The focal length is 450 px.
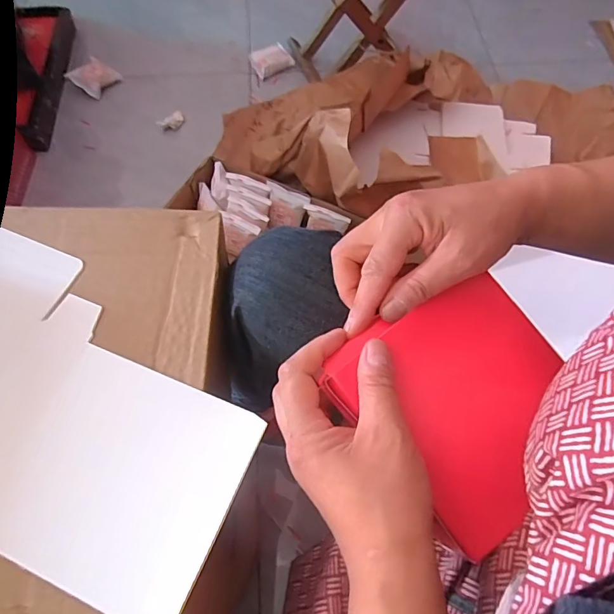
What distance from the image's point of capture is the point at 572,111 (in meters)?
0.988

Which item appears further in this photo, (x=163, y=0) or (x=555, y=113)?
(x=163, y=0)

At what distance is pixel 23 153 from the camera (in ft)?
3.064

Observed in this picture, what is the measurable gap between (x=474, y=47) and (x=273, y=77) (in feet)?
2.326

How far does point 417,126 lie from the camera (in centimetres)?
92.6

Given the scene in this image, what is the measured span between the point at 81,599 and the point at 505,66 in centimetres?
138.2

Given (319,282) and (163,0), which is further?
(163,0)

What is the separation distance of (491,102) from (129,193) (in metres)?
0.831

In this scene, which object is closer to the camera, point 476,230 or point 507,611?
point 507,611

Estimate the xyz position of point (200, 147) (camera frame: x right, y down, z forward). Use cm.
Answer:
(-23.9, -35.9, 100.3)

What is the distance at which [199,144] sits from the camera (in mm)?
1002

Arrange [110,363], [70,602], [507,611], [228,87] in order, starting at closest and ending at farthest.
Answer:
[507,611], [70,602], [110,363], [228,87]

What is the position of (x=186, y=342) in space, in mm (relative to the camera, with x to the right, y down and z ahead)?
(-84, 25, 313)

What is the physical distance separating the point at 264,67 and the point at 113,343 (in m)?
0.973

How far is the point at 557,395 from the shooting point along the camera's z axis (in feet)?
0.610

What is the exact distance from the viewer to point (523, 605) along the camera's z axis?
0.506 ft

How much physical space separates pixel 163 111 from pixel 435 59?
2.057ft

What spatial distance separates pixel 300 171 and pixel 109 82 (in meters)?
0.585

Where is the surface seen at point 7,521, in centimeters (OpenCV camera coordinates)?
(-17.6, 12.6, 26.2)

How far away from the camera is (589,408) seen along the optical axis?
0.531ft

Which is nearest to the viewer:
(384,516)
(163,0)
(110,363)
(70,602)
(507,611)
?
(507,611)

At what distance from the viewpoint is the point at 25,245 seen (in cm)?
34.4

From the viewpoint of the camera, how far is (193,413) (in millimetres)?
291
